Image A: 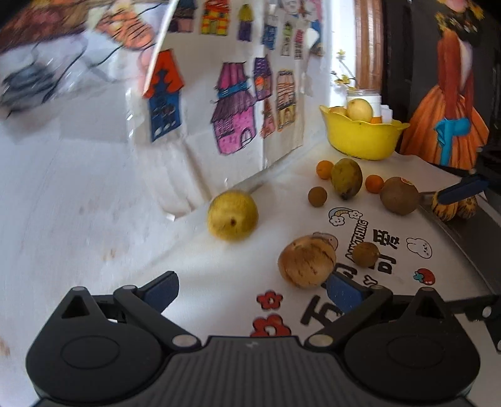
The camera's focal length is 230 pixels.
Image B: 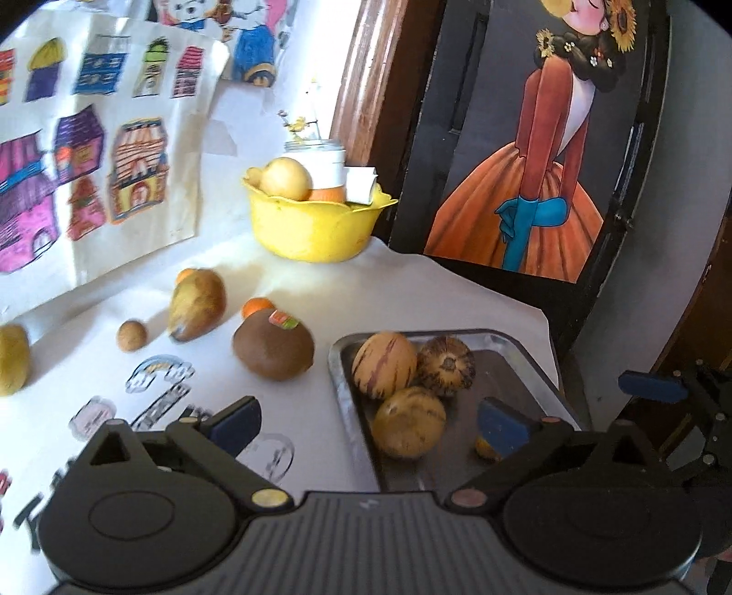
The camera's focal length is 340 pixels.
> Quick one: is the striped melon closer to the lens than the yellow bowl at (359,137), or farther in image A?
closer
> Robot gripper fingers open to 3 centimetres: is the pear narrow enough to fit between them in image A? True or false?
False
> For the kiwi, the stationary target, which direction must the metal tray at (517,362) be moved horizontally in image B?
left
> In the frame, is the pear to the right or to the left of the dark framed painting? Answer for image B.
left
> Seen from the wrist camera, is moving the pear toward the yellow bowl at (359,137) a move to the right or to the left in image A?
right
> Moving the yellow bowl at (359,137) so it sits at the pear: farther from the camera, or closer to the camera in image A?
closer
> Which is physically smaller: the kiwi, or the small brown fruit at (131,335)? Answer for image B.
small brown fruit
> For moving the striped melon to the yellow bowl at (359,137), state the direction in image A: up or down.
up
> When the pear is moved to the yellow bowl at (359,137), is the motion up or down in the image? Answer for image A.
up
